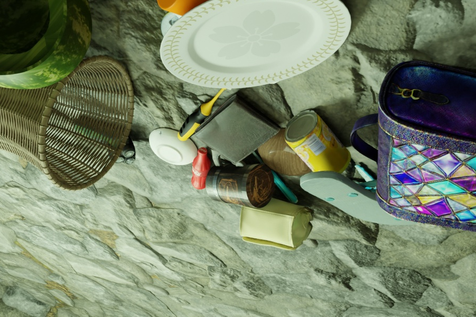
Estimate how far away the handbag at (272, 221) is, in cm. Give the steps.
Edge pixels: (240, 215), (311, 230)
True size parallel to the image plane ≈ 14.1 cm
Apparent size = sqrt((311 - 240)^2 + (230 - 215)^2) = 73 px
Focal length ≈ 480 px
Distance = focal length * true size / apparent size = 480 * 14.1 / 73 = 92.7 cm
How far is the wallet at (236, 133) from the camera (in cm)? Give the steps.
Edge pixels: (212, 113), (258, 147)
True size parallel to the image plane ≈ 9.9 cm
Apparent size = sqrt((258 - 212)^2 + (147 - 113)^2) = 57 px
Distance = focal length * true size / apparent size = 480 * 9.9 / 57 = 83.4 cm
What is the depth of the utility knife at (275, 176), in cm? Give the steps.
Edge pixels: (253, 151), (296, 203)
True size parallel to the image plane ≈ 12.9 cm
Apparent size = sqrt((296 - 253)^2 + (203 - 151)^2) = 67 px
Distance = focal length * true size / apparent size = 480 * 12.9 / 67 = 92.4 cm
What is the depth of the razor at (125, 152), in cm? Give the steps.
Edge pixels: (81, 120), (133, 161)
True size parallel to the image plane ≈ 13.6 cm
Apparent size = sqrt((133 - 81)^2 + (161 - 120)^2) = 66 px
Distance = focal length * true size / apparent size = 480 * 13.6 / 66 = 98.9 cm
